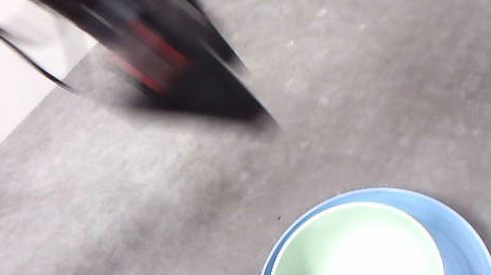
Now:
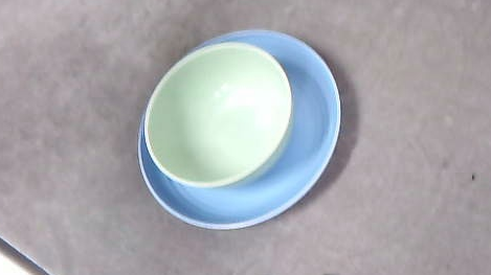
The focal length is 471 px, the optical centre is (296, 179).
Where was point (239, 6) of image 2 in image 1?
[260, 145]
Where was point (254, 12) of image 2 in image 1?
[274, 148]
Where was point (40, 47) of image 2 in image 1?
[83, 189]
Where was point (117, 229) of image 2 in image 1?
out of view
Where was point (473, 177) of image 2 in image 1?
out of view
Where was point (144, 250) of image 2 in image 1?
out of view
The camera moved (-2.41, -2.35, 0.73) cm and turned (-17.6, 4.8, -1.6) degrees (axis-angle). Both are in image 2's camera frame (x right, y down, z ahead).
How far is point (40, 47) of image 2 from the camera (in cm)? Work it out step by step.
In image 1: (83, 189)
Lens distortion: small
Corrected for the turn = (83, 189) rotated by (17.6, -4.8, 1.6) degrees = (24, 30)
Parallax in y = 30 - 47 = -17 px
Pixels from centre = 30 - 179 = -149 px
Depth = (focal length * move down - pixels from centre * move ahead) / parallax = (471 * (-2.35) - (-149) * 0.73) / (-17) = (-1106.85 - (-108.77)) / (-17) = -998.08 / (-17) = 58.7 cm
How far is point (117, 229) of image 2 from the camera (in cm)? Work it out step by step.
In image 1: out of view, so can't triangulate
Depth: about 46.4 cm
